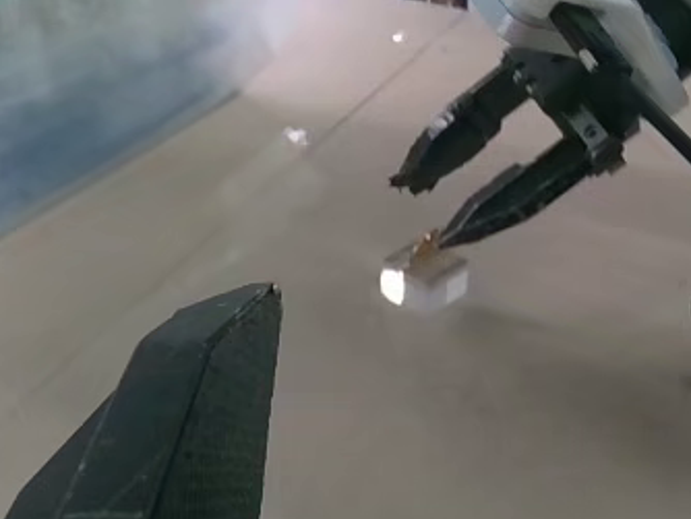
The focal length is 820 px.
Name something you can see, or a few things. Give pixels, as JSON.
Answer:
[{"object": "small clear holder", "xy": [427, 282]}]

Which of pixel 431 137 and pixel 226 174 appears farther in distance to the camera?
pixel 226 174

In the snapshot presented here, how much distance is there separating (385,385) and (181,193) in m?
0.185

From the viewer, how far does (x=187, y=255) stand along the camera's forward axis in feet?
1.327

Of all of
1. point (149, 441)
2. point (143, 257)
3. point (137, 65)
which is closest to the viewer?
point (149, 441)

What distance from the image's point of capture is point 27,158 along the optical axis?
45.5cm

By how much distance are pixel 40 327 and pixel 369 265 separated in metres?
0.148

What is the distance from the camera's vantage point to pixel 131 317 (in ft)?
1.199

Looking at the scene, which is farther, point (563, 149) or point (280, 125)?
point (280, 125)

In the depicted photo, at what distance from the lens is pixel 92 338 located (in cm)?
35.3

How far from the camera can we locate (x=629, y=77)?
0.269m

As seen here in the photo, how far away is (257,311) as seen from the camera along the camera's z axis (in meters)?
0.091

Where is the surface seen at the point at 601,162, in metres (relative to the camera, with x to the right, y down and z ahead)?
(0.091, -0.035, 0.286)

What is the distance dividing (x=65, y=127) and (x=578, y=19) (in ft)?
1.047

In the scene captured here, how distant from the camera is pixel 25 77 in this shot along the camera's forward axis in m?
0.444

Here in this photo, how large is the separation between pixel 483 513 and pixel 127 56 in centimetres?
35.8

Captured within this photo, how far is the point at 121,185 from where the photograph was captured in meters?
0.456

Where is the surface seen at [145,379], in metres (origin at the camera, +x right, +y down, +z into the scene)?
(-0.018, 0.011, 0.074)
